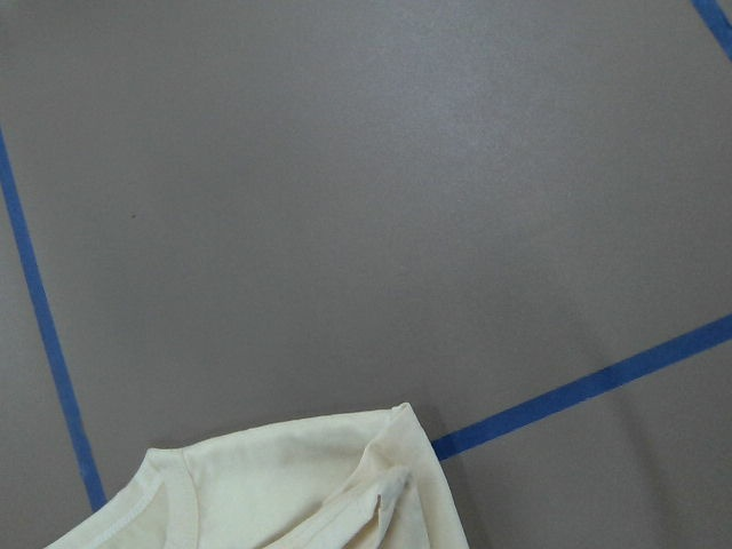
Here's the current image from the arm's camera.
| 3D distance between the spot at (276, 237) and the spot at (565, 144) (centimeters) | 15.9 |
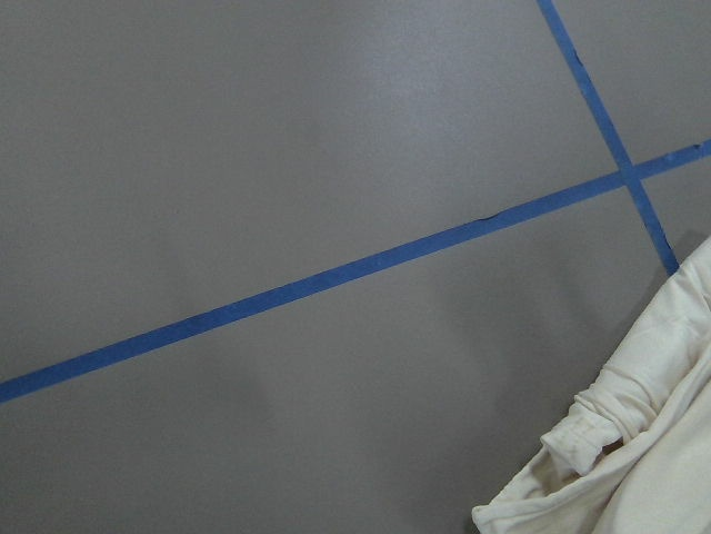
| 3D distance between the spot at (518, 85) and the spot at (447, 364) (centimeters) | 18.0 |
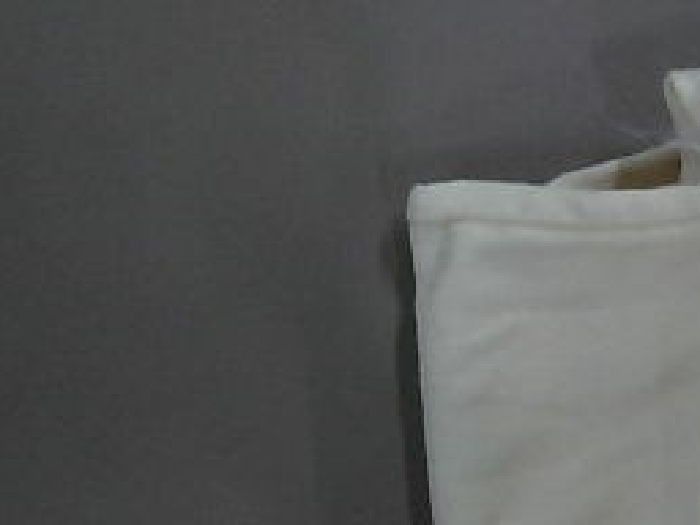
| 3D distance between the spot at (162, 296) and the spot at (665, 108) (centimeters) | 10.4 |
